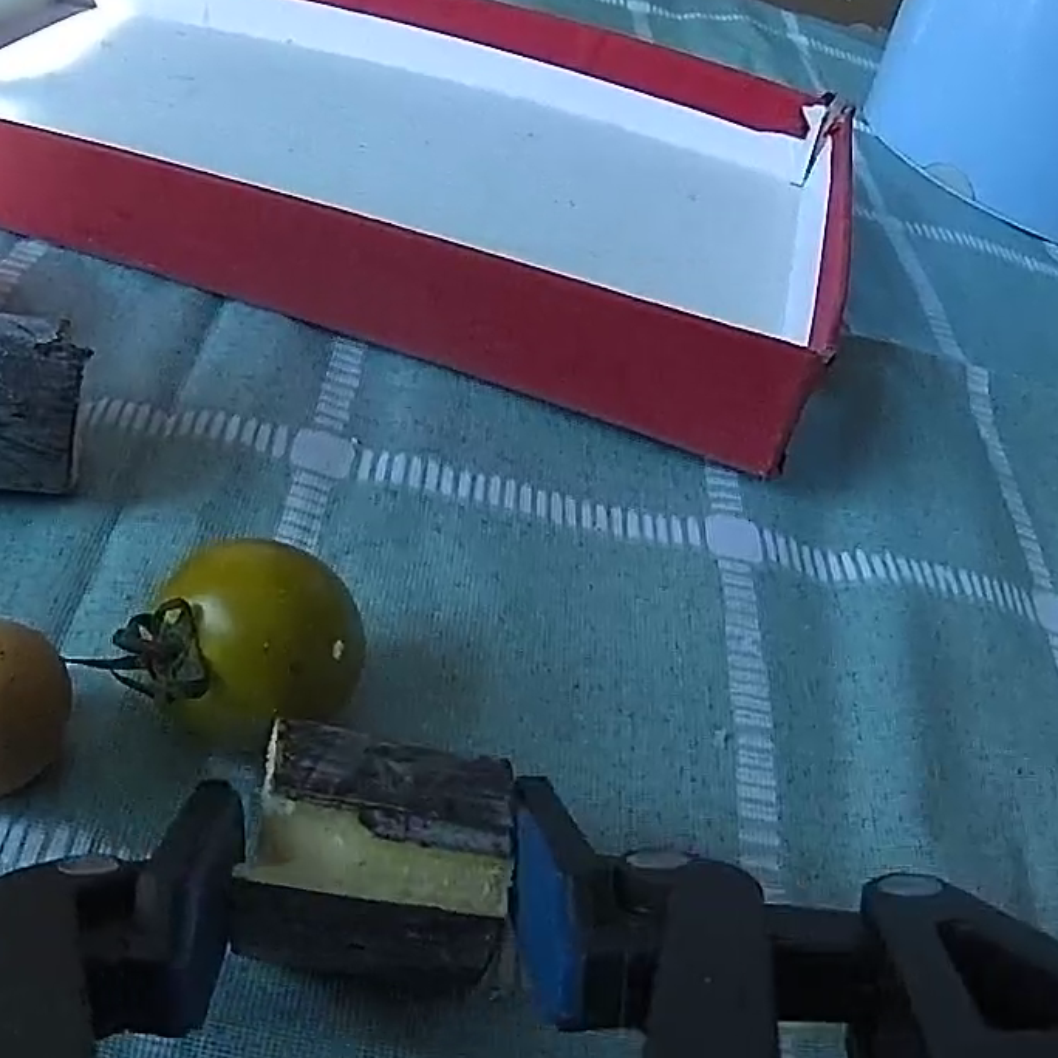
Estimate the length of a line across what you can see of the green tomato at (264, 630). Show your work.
Real span ~ 3.3 cm
Endpoints: (183, 727), (322, 563)
Apparent span = sqrt((322 - 183)**2 + (727 - 563)**2) = 215 px
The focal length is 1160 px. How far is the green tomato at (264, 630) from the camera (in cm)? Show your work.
Depth = focal length * real span / apparent span = 1160 * 3.3 / 215 = 17.8 cm
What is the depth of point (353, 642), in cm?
17.7
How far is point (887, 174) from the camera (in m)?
0.44
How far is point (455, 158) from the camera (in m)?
0.36
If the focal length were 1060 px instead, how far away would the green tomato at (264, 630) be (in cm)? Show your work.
Depth = focal length * real span / apparent span = 1060 * 3.3 / 215 = 16.3 cm
